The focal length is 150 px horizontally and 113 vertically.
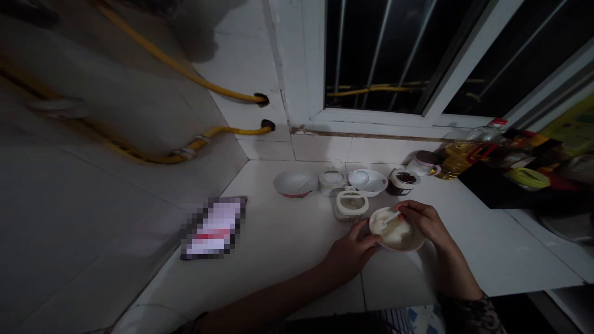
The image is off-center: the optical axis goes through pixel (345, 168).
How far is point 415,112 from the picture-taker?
19.75 inches

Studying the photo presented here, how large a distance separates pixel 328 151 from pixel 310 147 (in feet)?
0.214

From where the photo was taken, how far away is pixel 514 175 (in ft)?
1.371

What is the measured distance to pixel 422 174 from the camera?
21.94 inches

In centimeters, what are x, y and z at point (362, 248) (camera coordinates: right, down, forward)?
(3.0, 19.4, 26.5)

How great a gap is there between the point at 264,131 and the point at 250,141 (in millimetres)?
85

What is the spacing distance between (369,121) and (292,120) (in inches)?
9.41

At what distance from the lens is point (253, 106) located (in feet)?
1.247

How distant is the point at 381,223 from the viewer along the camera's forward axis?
33.8cm

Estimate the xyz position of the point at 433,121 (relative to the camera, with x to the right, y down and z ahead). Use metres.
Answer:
(0.297, -0.209, 0.490)

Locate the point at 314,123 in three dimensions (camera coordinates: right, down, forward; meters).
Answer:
(-0.099, -0.187, 0.458)

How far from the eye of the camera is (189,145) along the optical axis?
0.300 meters

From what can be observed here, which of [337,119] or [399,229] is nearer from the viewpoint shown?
[399,229]

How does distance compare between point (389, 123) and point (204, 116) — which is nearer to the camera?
point (204, 116)

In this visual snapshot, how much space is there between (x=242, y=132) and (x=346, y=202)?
0.402 m

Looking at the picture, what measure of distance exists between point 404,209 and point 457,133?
0.423 metres

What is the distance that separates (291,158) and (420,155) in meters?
0.484

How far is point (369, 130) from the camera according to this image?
1.607ft

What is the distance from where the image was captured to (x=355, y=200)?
0.421 m

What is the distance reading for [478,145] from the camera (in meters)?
0.457

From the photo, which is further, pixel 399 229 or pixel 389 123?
pixel 389 123
